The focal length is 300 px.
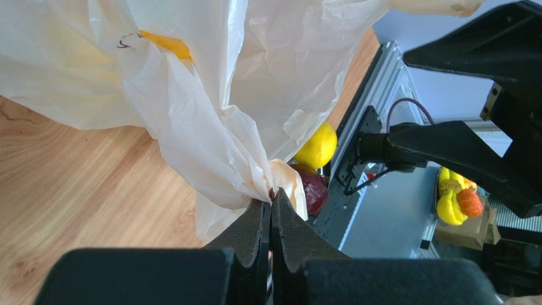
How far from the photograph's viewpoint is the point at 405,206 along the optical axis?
81.3 cm

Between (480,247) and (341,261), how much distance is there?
370.7 centimetres

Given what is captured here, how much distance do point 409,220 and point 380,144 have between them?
364 mm

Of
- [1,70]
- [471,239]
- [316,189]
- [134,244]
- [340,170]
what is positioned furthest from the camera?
[471,239]

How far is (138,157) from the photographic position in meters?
0.334

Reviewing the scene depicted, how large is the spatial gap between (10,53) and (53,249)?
0.176 m

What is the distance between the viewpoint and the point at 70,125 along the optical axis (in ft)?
0.935

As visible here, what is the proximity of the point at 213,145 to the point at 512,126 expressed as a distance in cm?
24.0

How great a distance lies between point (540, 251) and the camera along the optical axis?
403.3 centimetres

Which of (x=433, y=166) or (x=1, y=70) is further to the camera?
(x=433, y=166)

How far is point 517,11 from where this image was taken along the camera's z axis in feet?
0.651

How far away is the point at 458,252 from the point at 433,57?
3.934 metres

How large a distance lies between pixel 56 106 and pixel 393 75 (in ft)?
2.338

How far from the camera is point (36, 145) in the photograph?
0.272 m

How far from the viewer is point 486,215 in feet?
10.049

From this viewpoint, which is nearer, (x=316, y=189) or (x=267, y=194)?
(x=267, y=194)

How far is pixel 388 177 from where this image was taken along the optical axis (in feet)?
2.423

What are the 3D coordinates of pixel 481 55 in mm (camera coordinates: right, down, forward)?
(135, -62, 192)

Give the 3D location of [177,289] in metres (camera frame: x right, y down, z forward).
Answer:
(-0.010, 0.014, 0.031)

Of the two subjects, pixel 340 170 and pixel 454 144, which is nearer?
pixel 454 144

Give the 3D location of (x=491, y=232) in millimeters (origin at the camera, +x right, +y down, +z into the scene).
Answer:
(2400, 873, 3225)

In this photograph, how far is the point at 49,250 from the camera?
0.280 meters

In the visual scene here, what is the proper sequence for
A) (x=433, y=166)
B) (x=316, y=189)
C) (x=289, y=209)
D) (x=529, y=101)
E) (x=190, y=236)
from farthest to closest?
(x=433, y=166)
(x=316, y=189)
(x=190, y=236)
(x=529, y=101)
(x=289, y=209)
